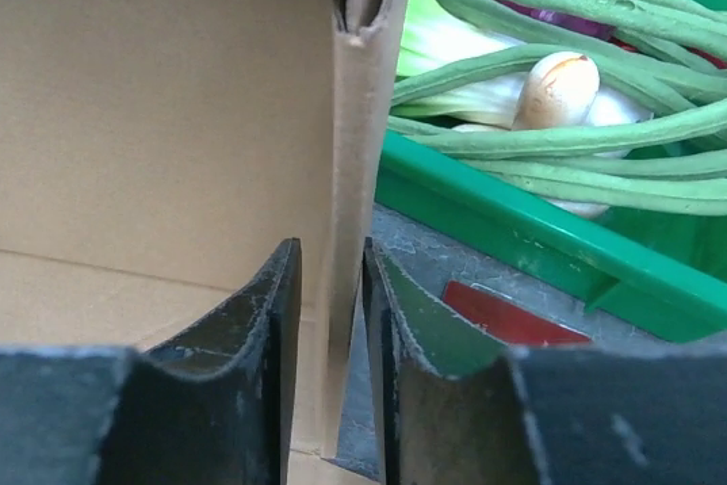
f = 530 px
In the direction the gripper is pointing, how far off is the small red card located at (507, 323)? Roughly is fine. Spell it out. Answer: One inch
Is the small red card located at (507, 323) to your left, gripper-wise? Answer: No
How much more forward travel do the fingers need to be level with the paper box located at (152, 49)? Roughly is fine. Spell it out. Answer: Two inches
